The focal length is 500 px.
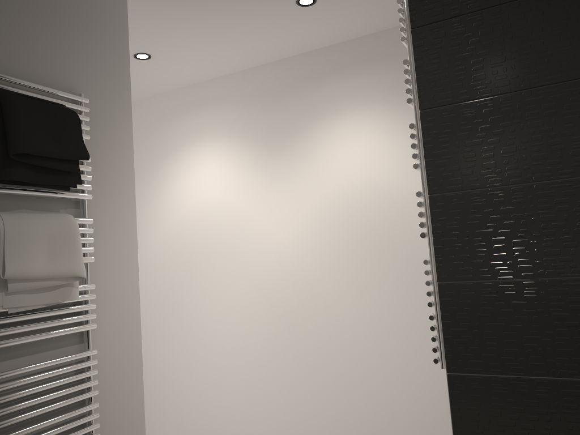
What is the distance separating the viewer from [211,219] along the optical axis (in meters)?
3.50

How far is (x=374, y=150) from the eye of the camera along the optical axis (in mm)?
2965

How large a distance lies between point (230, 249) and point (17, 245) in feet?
6.42

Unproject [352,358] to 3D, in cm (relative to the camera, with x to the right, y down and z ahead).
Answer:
(37, 93, 296)

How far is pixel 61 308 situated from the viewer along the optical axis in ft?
5.48

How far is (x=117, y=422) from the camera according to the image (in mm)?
1870

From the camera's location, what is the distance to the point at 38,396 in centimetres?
161

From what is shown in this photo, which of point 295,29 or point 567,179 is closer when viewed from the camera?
point 567,179

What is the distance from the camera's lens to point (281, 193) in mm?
3247

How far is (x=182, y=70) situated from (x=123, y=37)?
1.26 metres

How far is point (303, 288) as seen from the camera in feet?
10.3

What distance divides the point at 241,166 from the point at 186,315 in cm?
113

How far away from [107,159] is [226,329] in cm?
177

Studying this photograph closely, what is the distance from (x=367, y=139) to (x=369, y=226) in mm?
519

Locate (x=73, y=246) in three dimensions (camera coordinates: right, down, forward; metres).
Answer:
(-0.72, 0.15, 1.67)

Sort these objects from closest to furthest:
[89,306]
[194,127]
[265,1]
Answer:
[89,306], [265,1], [194,127]

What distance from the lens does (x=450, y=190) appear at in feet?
5.21

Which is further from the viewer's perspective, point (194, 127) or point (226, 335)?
point (194, 127)

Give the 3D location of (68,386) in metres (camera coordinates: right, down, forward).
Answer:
(-0.75, 0.63, 1.71)

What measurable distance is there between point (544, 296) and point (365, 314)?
61.7 inches

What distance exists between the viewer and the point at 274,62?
333 cm

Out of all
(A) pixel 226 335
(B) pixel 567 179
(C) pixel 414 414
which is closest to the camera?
(B) pixel 567 179
